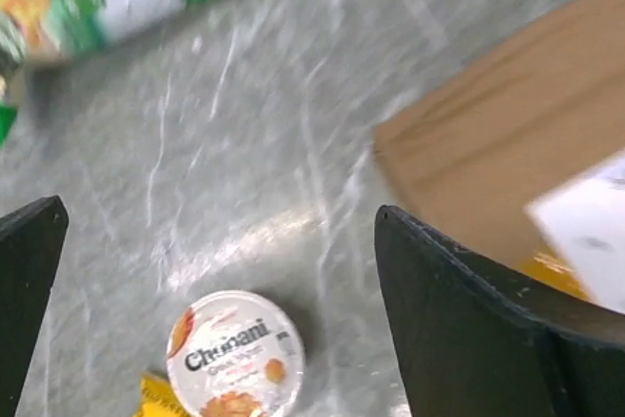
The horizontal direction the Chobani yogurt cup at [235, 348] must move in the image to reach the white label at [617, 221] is right.
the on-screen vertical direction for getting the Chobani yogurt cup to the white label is up
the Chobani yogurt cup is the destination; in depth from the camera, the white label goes farther
